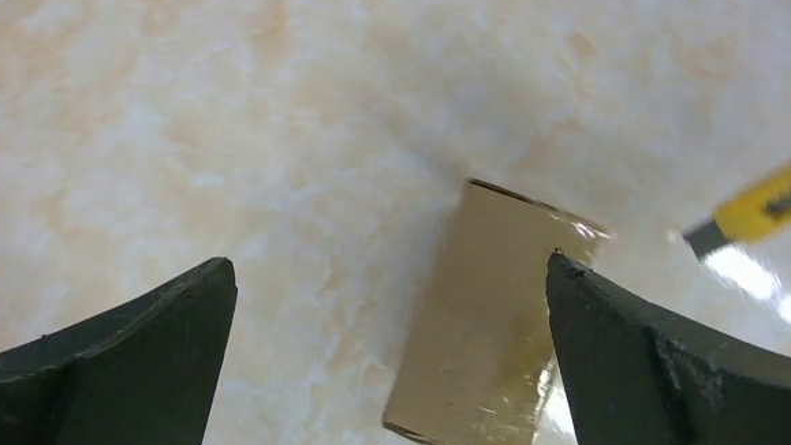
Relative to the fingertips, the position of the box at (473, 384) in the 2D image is lower.
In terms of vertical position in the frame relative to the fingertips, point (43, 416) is further down.
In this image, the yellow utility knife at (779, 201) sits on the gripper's right.
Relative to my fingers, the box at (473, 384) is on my right.
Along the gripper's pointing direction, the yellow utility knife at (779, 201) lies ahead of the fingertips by 4.3cm.
